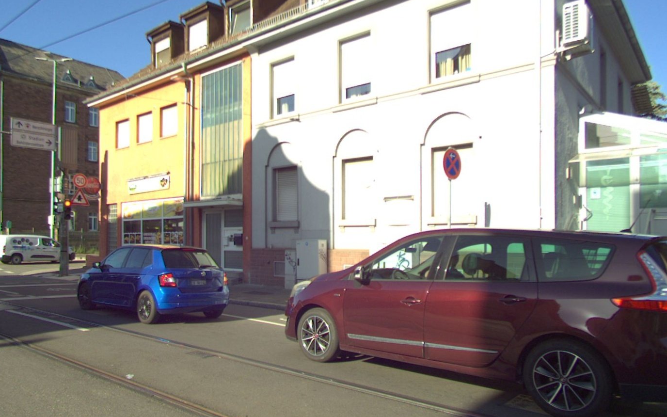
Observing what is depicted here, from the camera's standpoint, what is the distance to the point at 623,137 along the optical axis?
11658mm

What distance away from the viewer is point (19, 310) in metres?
9.00

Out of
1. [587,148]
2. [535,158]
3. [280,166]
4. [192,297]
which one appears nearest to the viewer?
[192,297]

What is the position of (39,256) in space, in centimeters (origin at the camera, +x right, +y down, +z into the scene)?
(-1850, 291, 2868)

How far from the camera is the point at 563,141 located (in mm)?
10937

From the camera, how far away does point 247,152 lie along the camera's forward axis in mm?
15438

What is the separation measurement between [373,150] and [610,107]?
5.36 m

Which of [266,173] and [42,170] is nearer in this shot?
[266,173]

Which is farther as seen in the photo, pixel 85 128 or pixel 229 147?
pixel 85 128

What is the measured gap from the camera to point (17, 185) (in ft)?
147

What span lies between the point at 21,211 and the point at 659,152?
50798 mm

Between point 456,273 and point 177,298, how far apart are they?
5114 mm

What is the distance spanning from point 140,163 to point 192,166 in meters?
3.54

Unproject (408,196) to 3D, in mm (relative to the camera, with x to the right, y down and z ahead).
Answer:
(1792, -279, 12089)

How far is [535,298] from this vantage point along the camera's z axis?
4.31 m

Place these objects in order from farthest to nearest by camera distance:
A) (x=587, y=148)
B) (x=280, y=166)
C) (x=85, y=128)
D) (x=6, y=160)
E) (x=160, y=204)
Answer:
(x=85, y=128), (x=6, y=160), (x=160, y=204), (x=280, y=166), (x=587, y=148)

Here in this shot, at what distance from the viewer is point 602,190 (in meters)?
11.8

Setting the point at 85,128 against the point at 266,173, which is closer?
the point at 266,173

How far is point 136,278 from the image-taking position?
8412 mm

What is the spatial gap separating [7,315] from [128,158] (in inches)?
486

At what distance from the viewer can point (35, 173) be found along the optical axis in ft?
152

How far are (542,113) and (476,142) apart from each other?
4.66ft

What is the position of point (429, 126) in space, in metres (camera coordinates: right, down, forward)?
(2.26, -1.90, 11.99)
